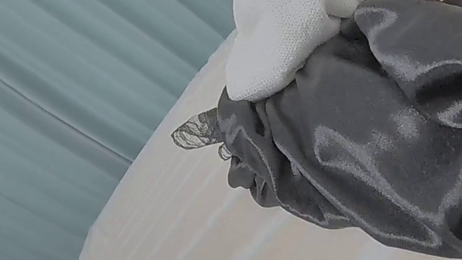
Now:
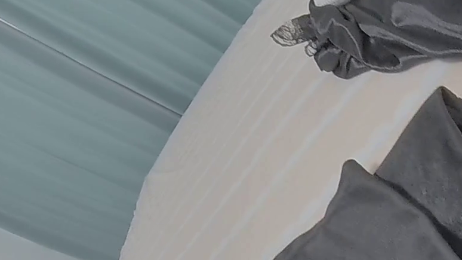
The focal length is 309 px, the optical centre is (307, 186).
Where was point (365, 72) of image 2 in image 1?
[282, 210]
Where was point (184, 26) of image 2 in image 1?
[140, 69]
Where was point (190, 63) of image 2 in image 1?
[145, 107]
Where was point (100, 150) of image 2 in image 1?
[47, 193]
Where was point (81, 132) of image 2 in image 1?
[28, 172]
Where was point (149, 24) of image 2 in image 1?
[104, 64]
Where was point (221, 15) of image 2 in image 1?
[179, 61]
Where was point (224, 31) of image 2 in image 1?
[181, 77]
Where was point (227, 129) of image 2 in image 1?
[154, 209]
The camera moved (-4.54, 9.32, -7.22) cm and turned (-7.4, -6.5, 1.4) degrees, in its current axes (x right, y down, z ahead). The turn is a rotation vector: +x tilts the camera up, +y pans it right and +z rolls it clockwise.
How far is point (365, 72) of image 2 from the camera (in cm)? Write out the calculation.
Match in image 1: (282, 210)
Lens distortion: too large to triangulate
Depth: about 27.8 cm
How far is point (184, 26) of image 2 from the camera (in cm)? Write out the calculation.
Match in image 1: (140, 69)
Lens distortion: too large to triangulate
Depth: about 137.2 cm
